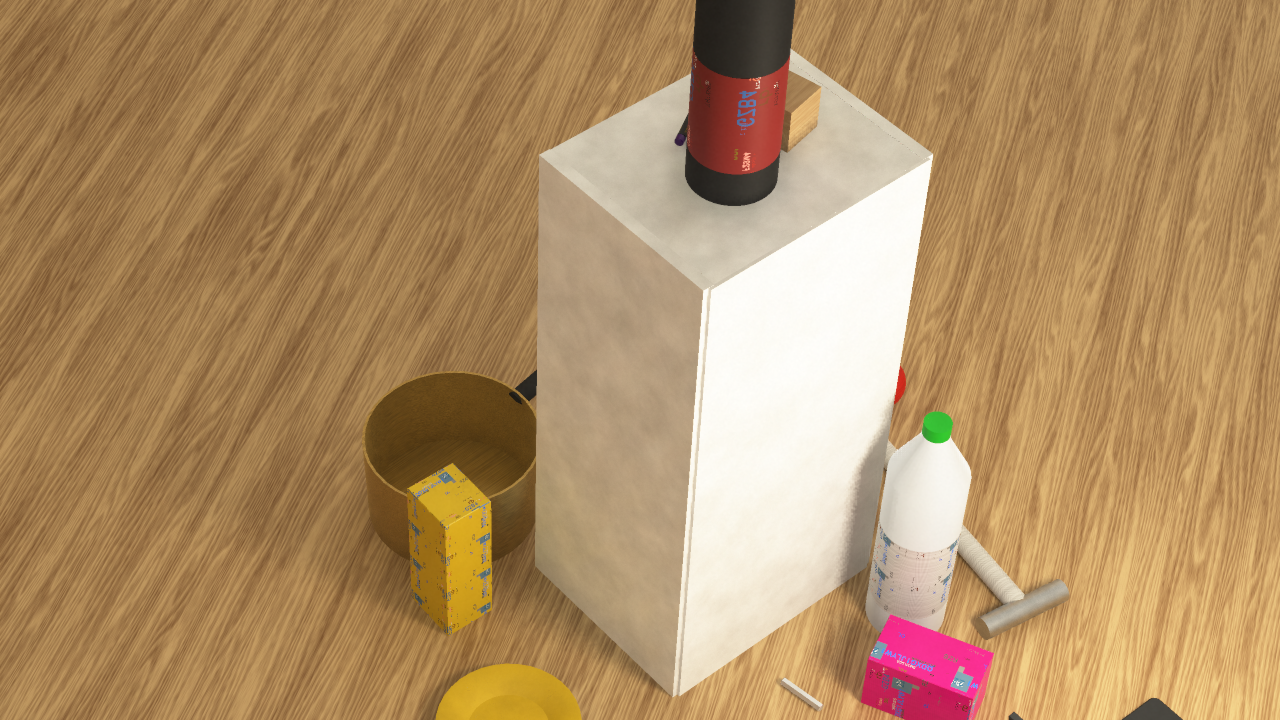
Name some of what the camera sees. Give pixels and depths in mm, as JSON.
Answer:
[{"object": "box", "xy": [450, 548], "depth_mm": 2734}, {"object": "bottle", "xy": [919, 528], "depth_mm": 2717}]

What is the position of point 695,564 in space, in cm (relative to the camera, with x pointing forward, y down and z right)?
(264.0, 20.8, 5.6)

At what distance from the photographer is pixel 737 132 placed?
2.36 meters

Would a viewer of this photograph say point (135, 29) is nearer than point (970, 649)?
No

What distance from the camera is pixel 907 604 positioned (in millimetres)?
2809

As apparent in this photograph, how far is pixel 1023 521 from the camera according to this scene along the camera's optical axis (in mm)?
2981

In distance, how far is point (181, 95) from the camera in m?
3.44

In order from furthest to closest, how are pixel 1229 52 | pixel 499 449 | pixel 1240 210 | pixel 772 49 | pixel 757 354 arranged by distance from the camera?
pixel 1229 52, pixel 1240 210, pixel 499 449, pixel 757 354, pixel 772 49

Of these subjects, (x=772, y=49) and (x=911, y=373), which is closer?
(x=772, y=49)

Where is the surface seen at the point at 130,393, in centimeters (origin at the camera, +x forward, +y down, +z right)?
(306.8, 4.0, -60.1)

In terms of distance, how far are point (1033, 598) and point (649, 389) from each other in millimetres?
605

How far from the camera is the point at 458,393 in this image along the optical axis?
2.98m

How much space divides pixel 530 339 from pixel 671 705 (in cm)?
56.4

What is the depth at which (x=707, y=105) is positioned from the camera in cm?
234.8

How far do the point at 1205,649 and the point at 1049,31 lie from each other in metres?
1.06

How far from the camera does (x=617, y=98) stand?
11.364ft

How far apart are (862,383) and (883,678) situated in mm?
329

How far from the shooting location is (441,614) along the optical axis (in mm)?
2824
